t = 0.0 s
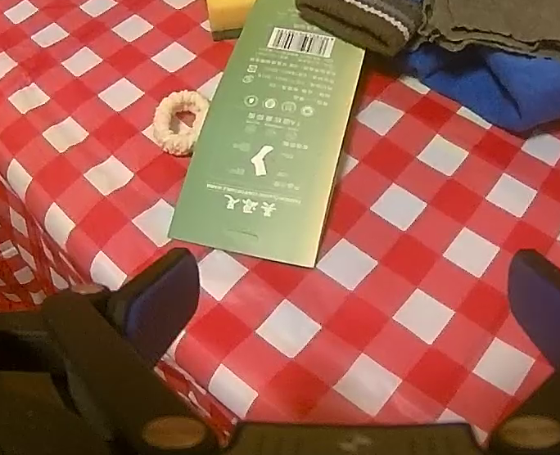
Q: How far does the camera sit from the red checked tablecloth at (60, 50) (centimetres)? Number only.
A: 47.3
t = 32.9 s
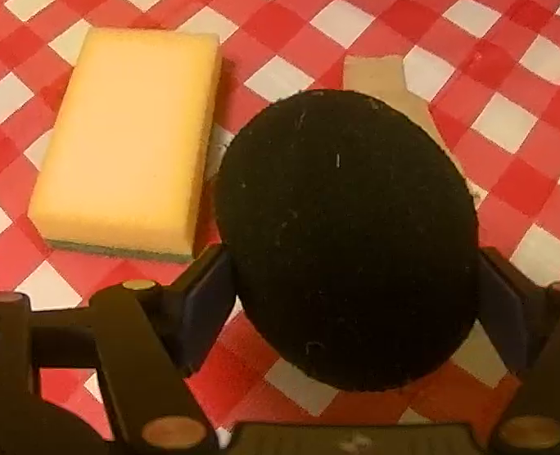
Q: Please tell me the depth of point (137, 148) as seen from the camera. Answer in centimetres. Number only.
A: 25.8
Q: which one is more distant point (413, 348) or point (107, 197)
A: point (107, 197)
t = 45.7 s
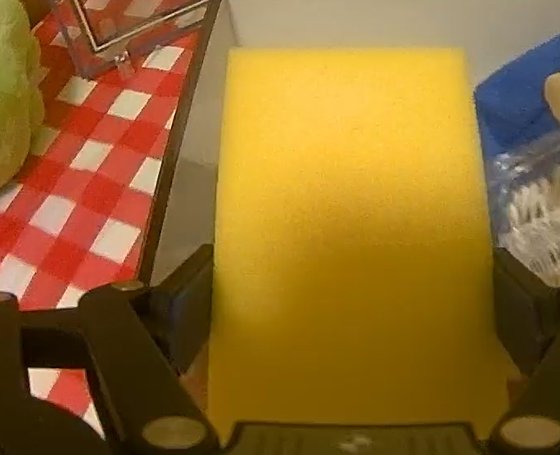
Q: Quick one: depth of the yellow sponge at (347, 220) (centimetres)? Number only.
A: 13.9
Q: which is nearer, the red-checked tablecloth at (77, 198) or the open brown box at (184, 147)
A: open brown box
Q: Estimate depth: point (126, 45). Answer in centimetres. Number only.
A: 46.7
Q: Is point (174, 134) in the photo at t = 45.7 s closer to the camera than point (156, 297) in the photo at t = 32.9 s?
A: No.
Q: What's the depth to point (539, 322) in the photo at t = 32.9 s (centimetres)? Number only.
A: 10.4
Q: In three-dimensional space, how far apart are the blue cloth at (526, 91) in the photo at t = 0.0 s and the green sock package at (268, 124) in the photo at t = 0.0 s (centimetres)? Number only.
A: 17.6
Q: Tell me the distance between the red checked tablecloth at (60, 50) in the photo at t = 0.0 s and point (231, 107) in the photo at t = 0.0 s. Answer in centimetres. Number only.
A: 18.0
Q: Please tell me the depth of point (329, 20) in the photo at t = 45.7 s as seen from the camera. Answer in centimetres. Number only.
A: 35.9
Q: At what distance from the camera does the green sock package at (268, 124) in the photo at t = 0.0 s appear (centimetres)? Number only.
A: 39.6
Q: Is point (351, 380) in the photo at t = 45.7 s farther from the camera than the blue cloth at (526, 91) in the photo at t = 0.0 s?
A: No.
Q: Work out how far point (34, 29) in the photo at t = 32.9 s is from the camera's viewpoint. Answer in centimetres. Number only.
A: 33.0
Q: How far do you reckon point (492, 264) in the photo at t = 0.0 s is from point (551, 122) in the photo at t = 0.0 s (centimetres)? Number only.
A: 13.5
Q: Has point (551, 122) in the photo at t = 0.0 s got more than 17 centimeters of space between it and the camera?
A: Yes.
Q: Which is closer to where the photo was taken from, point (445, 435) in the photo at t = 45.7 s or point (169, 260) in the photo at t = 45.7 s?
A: point (445, 435) in the photo at t = 45.7 s
